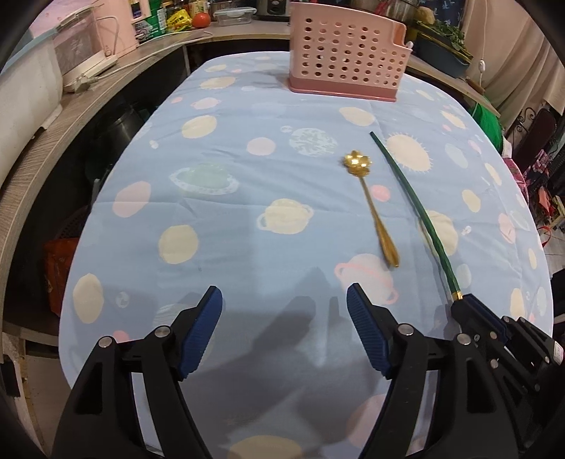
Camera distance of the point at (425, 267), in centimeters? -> 15.4 cm
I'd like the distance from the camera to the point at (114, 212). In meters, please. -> 0.170 m
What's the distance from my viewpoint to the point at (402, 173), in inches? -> 7.8 in
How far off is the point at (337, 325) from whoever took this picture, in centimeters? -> 13.4 cm
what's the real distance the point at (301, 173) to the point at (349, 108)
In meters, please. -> 0.154 m
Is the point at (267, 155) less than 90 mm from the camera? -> nope
